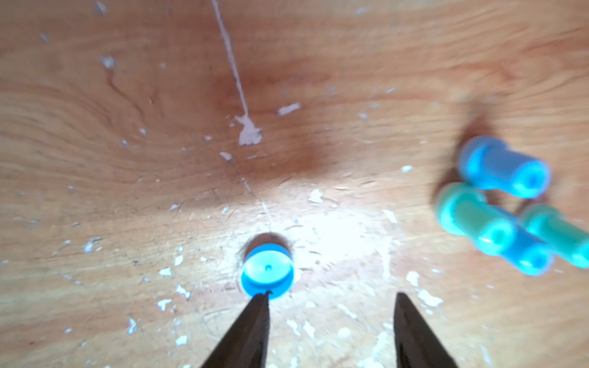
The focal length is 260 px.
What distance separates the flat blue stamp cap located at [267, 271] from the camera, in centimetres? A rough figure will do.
14cm

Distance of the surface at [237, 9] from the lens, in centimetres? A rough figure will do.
10cm

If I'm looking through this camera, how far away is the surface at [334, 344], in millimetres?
165mm

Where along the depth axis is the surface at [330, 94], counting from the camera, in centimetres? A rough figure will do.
12cm

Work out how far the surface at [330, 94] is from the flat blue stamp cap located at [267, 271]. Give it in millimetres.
89mm

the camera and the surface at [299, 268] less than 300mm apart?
Yep

